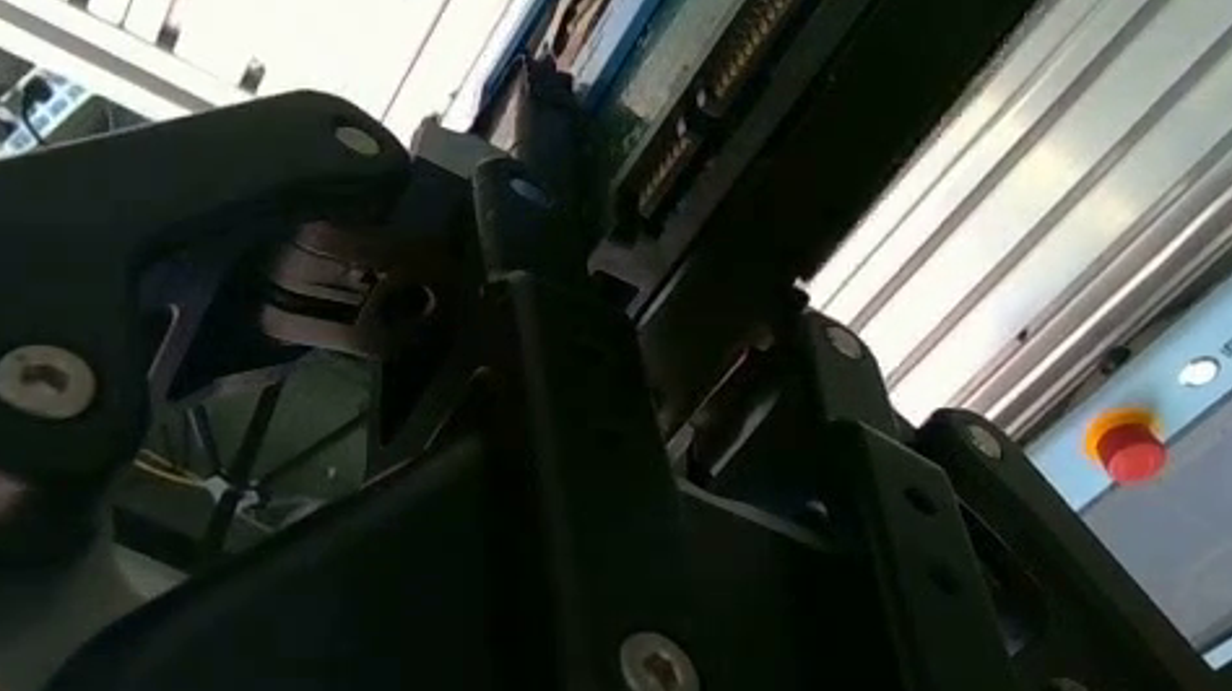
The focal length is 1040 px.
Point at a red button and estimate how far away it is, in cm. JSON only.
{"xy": [1129, 450], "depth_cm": 49.3}
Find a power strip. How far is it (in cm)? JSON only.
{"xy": [55, 105], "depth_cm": 136.5}
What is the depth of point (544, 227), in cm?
11.3
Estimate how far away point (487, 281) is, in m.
0.100
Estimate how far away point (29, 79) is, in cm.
134.8
